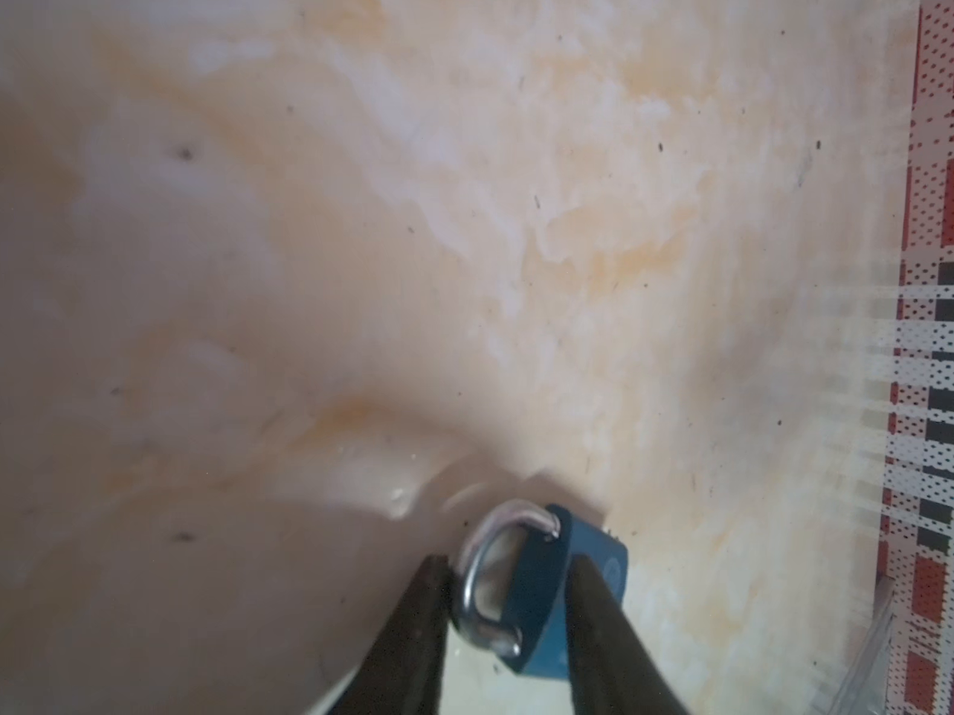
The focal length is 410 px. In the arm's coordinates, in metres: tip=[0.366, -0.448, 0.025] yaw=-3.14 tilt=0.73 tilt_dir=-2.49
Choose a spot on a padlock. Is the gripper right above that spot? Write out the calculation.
Padlock: at (523, 638)
Spot straight below the gripper: (480, 565)
Error right in the picture: about 0.006 m
Error up in the picture: about -0.015 m
Picture right, in the arm's axes = (cos(yaw), sin(yaw)) = (cos(-3.14), sin(-3.14)) = (-1.000, -0.002)
Picture up, in the arm's axes = (-sin(yaw), cos(yaw)) = (0.002, -1.000)
Move = error right * picture right + error up * picture up = 0.006 * (-1.000, -0.002) + (-0.015) * (0.002, -1.000) = (-0.006, 0.015) m
Goal = tip + move = (0.366, -0.448) + (-0.006, 0.015) = (0.360, -0.433) m
Distance to move = sqrt((-0.006)^2 + 0.015^2) = 0.016 m
Lined up (within 0.02 m)? 0.016 < 0.02, so yes
